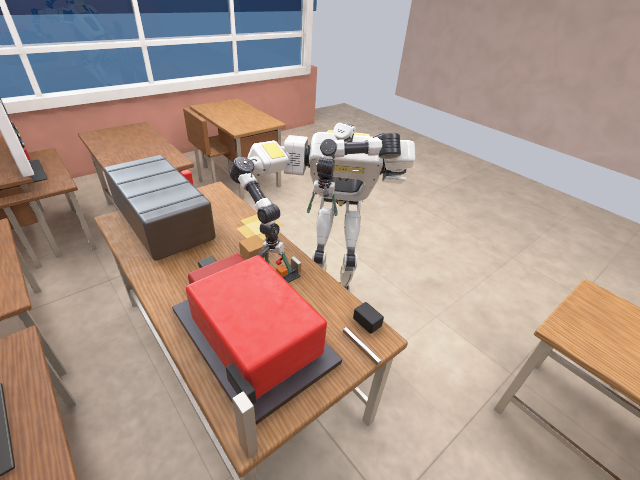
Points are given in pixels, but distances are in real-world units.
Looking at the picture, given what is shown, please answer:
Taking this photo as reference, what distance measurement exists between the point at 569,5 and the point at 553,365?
499.0 centimetres

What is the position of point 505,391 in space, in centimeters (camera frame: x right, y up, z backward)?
(105.9, -86.5, -205.7)

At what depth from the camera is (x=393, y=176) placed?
6.950ft

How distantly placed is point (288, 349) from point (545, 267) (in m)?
2.960

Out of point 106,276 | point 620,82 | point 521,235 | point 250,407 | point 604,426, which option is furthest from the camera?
point 620,82

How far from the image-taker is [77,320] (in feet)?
8.228

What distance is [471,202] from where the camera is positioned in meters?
4.144

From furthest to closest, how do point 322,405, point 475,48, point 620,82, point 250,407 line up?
point 475,48, point 620,82, point 322,405, point 250,407

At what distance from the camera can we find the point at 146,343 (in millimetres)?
2395

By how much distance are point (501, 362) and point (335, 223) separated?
189.2 centimetres

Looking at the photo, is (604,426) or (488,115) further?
(488,115)

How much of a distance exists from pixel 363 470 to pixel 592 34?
592.8 centimetres

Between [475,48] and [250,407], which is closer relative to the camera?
[250,407]

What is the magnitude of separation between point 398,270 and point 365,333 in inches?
62.43

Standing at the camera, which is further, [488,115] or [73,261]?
[488,115]

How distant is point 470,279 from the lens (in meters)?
3.094

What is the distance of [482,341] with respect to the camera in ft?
8.452

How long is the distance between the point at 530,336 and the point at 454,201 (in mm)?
1889

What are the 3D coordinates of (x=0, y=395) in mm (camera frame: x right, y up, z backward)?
(-1268, -617, -1430)

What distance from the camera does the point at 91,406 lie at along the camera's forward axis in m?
2.045

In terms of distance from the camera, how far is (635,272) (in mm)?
3307

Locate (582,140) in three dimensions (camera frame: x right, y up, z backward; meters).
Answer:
(3.835, 1.453, -5.264)

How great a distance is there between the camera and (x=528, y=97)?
561.2 centimetres
